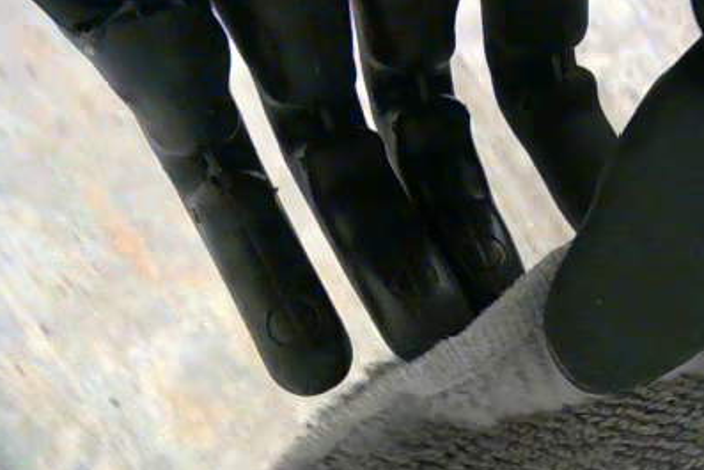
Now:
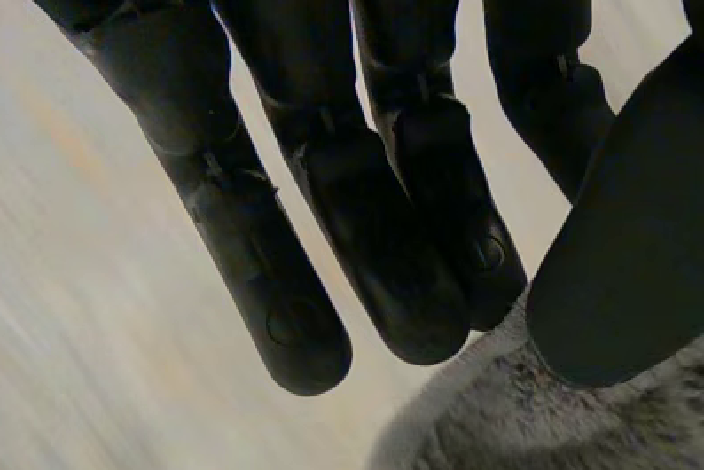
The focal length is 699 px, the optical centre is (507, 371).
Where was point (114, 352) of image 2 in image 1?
[145, 398]
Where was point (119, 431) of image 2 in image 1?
[145, 461]
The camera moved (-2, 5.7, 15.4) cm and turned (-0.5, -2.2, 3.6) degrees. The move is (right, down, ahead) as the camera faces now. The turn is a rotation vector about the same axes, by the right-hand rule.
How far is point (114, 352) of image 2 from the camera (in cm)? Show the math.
In image 1: (145, 398)
Lens distortion: small
Without the rotation = (145, 398) rotated by (0.5, 2.2, -3.6) degrees = (181, 413)
Shift in x = 181 - 114 = 67 px
Pixels from centre = 181 - 507 = -326 px
Depth = (focal length * move right - pixels from centre * move ahead) / shift = (699 * (-2) - (-326) * 15.4) / 67 = (-1398 - (-5020.4)) / 67 = 3622.4 / 67 = 54.1 cm
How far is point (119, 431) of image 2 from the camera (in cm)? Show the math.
In image 1: (145, 461)
Lens distortion: small
Without the rotation = (145, 461) rotated by (0.5, 2.2, -3.6) degrees = (185, 474)
Shift in x = 185 - 119 = 66 px
Pixels from centre = 185 - 507 = -322 px
Depth = (focal length * move right - pixels from centre * move ahead) / shift = (699 * (-2) - (-322) * 15.4) / 66 = (-1398 - (-4958.8)) / 66 = 3560.8 / 66 = 54.0 cm
